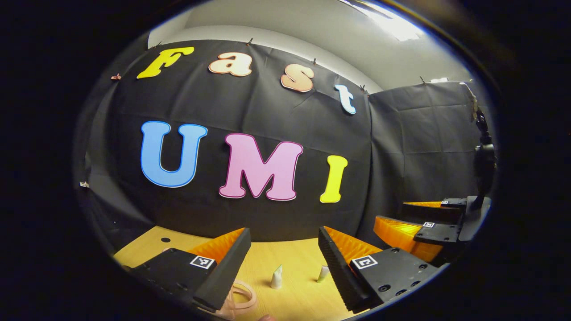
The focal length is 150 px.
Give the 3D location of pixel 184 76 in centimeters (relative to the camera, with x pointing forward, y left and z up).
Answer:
(50.7, 56.7, 55.6)

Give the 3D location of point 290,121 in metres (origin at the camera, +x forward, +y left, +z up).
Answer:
(0.753, -0.030, 0.262)

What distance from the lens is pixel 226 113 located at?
61.2 centimetres

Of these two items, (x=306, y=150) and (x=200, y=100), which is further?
(x=306, y=150)

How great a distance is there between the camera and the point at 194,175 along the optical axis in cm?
54.7

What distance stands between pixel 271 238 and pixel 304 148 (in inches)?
23.55

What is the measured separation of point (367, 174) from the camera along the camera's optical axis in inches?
39.88

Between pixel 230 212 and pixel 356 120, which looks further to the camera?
pixel 356 120

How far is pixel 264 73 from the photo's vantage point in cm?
71.0

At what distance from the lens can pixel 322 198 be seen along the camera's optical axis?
804 mm

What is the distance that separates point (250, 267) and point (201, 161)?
1.880 ft

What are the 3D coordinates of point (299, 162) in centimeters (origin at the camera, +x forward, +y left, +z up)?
(75.6, -7.4, 0.0)

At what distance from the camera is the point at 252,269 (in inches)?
16.71

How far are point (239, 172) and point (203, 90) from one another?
525 millimetres

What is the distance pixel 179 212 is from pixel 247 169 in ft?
1.430

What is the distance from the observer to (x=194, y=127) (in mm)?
550

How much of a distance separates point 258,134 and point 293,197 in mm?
399

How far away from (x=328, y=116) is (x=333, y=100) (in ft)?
0.650

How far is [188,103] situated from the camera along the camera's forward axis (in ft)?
1.744

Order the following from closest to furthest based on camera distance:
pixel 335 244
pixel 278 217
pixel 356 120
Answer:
pixel 335 244 → pixel 278 217 → pixel 356 120

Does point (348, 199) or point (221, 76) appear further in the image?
point (348, 199)

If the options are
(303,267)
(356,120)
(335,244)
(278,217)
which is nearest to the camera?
(335,244)

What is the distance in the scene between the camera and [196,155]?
21.71 inches
